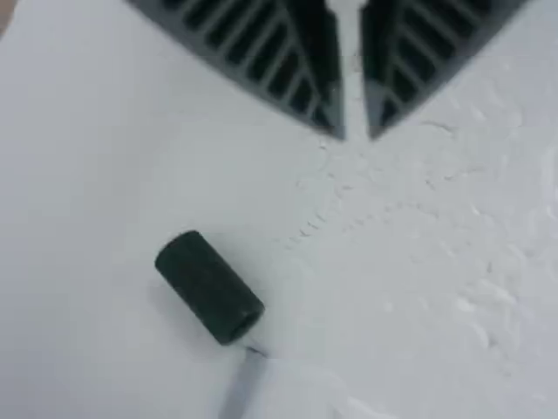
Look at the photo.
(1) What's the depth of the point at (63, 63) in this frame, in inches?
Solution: It's 9.4 in away.
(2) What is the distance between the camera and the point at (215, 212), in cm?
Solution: Its depth is about 25.3 cm.
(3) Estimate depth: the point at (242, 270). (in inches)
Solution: About 10.2 in.
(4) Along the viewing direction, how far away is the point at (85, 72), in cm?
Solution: 23.9 cm or so.
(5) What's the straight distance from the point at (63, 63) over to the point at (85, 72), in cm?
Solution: It's about 1.4 cm.
